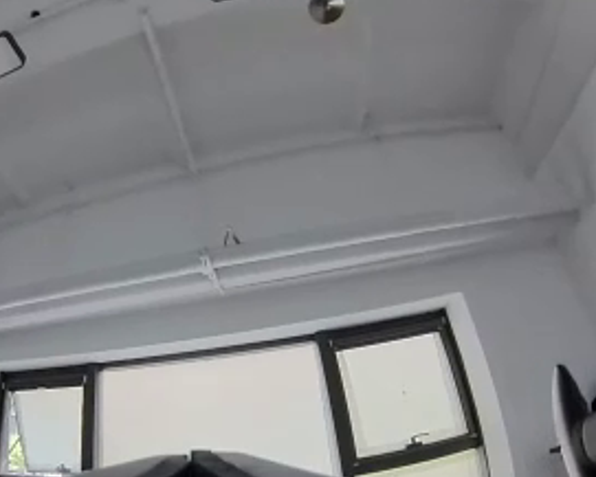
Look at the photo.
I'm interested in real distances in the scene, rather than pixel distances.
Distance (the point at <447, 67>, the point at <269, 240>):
211 cm
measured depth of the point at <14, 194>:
219 cm
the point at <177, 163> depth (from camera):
258 cm
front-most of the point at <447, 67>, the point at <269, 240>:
the point at <269, 240>
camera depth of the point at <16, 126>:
183 cm
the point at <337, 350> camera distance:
220 cm
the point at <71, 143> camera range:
212 cm
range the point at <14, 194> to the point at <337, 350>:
293 cm
